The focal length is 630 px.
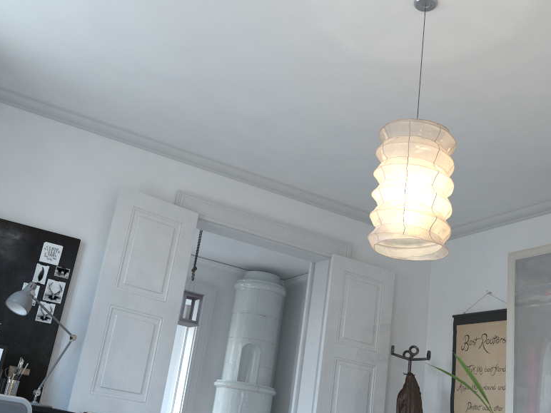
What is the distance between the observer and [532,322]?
264 inches

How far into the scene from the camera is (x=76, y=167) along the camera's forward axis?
15.3 feet

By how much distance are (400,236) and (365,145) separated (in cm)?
211

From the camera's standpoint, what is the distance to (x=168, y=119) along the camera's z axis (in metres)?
4.56

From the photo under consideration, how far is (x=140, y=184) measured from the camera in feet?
16.0

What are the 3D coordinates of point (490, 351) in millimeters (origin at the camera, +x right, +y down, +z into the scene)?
(1717, 1157, 5100)

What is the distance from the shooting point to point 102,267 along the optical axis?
14.5 feet

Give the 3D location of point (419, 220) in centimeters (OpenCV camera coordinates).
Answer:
(57, 6, 250)

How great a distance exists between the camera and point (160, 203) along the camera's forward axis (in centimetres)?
478

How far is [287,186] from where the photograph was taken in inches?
213

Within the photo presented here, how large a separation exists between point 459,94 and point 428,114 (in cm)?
30

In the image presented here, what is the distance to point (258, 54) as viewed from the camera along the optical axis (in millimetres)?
3617

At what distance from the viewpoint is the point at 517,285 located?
731 centimetres

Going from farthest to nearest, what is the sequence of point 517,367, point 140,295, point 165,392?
point 165,392 > point 517,367 > point 140,295

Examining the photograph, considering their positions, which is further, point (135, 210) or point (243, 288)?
point (243, 288)

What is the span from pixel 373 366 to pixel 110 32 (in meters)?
3.46

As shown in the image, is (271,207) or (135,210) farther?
(271,207)

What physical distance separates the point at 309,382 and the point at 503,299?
5.65 ft

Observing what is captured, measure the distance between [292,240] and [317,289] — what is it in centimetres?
54

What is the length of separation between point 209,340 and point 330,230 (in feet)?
10.3

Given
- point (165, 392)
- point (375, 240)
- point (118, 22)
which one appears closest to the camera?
point (375, 240)

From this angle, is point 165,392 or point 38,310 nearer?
point 38,310

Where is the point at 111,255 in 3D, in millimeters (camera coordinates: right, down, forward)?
(-1162, 344, 4463)
